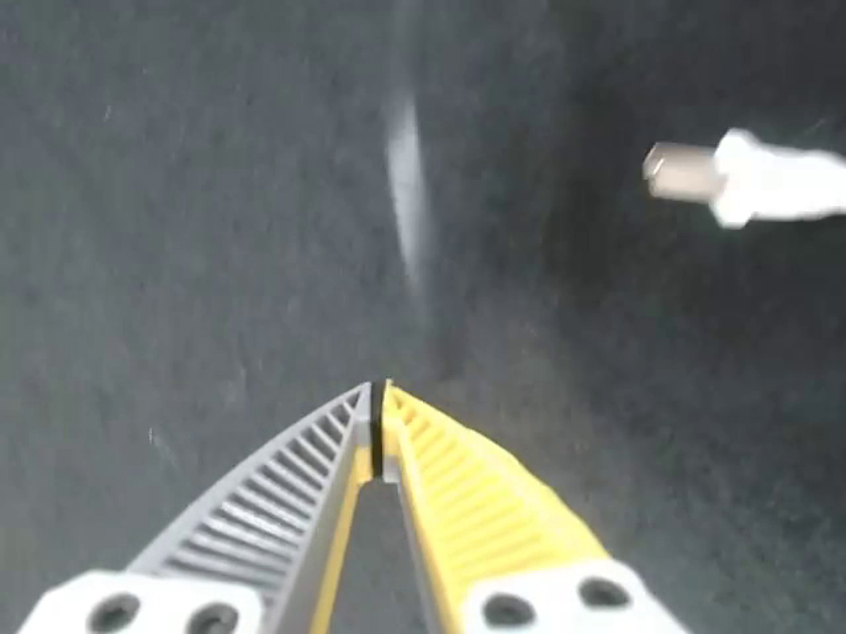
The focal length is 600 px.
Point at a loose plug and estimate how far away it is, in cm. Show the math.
Location: (754, 178)
Opposite edges: (744, 130), (744, 225)
Size in pixels = 225 - 130 = 95 px
Real size ≈ 2.2 cm
Depth = focal length · real size / size in pixels = 600 · 2.2 / 95 = 13.9 cm
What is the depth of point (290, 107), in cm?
18.1
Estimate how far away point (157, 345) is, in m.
0.21
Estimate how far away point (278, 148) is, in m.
0.18
